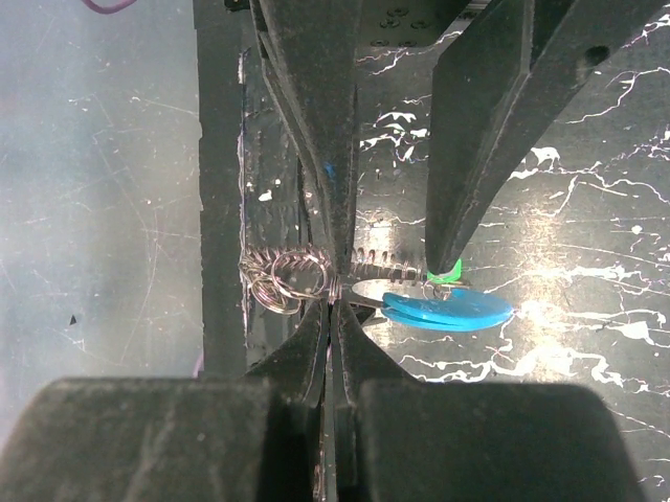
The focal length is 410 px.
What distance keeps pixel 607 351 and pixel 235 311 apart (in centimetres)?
34.9

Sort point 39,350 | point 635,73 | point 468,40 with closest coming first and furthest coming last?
1. point 468,40
2. point 635,73
3. point 39,350

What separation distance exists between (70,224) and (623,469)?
61.6 cm

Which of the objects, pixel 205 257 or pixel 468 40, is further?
pixel 205 257

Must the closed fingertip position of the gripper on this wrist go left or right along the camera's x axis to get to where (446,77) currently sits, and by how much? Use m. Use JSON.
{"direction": "right", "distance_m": 0.036}

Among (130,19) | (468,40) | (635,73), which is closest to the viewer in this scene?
(468,40)

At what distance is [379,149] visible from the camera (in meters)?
0.390

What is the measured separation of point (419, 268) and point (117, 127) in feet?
1.312

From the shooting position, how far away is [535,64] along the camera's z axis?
87 mm

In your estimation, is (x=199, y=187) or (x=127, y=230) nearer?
(x=199, y=187)

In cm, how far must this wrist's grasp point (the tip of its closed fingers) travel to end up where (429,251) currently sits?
4.1

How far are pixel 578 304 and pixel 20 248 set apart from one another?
0.673 meters

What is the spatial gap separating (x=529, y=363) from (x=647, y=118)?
21.8 cm

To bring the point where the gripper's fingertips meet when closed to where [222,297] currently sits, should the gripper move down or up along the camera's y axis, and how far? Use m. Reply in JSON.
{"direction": "down", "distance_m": 0.027}

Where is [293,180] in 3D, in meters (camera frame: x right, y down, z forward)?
(-0.043, -0.077, 0.424)

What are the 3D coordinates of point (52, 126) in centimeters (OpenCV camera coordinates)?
(-37.3, -17.0, 53.5)

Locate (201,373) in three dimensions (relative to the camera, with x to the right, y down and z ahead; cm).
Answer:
(-15.0, 13.3, 45.9)

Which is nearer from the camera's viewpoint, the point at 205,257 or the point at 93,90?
the point at 205,257

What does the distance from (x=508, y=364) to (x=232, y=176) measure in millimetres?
329

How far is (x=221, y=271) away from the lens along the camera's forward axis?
0.448 meters

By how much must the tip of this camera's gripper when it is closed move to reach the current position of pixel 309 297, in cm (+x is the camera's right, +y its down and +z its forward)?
(-0.8, -0.4, 0.1)

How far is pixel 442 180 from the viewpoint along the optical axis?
133mm

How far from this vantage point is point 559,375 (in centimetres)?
34.1

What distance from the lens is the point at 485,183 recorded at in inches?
4.46

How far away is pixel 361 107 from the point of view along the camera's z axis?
1.298 ft

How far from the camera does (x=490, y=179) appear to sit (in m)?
0.113

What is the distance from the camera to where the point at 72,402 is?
0.032 m
